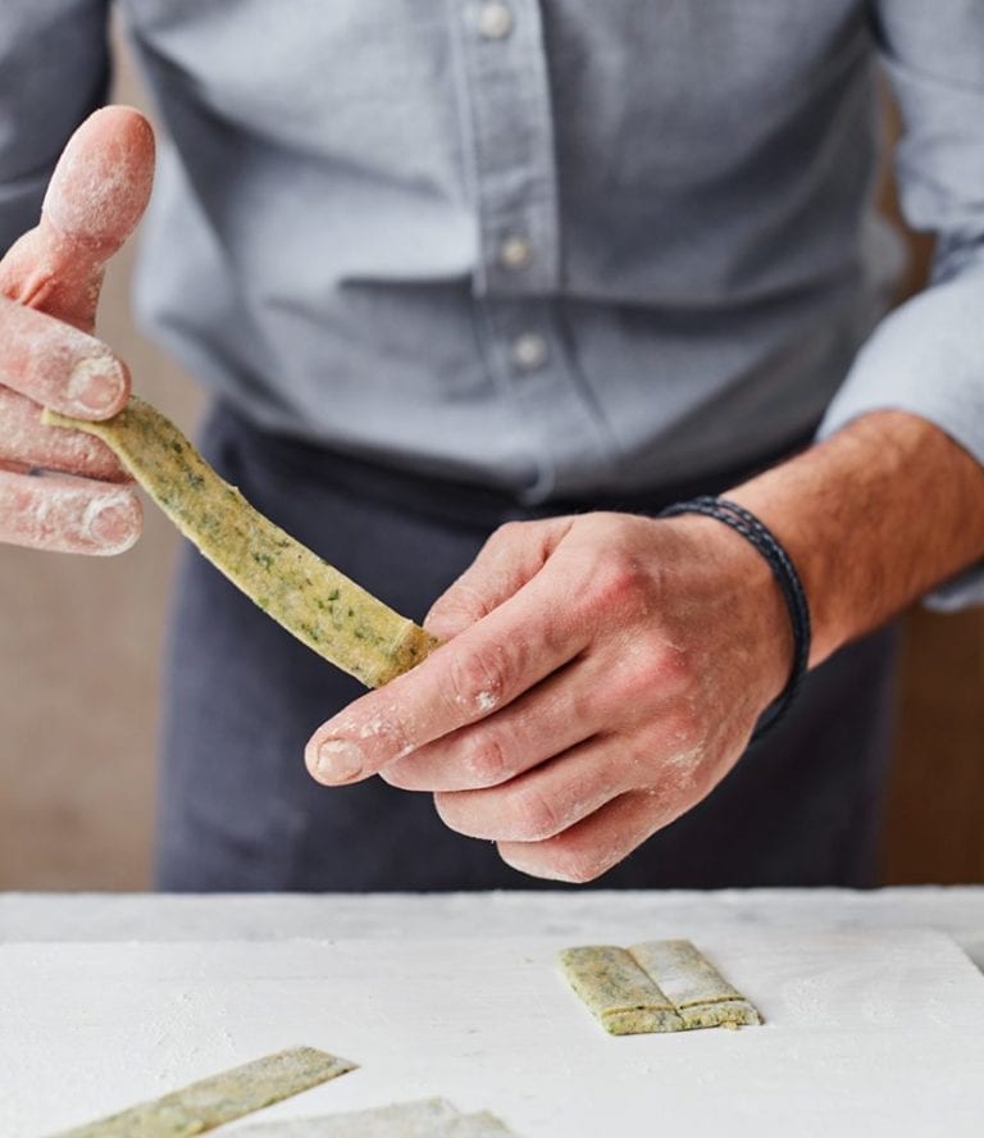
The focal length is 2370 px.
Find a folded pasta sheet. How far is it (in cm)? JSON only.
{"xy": [655, 987], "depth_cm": 74.2}
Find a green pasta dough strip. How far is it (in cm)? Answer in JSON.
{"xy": [259, 550], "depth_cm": 71.4}
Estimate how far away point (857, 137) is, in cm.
96.8
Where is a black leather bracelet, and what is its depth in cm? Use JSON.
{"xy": [782, 578], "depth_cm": 76.8}
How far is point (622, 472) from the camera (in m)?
0.929
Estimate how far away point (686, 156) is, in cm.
89.0
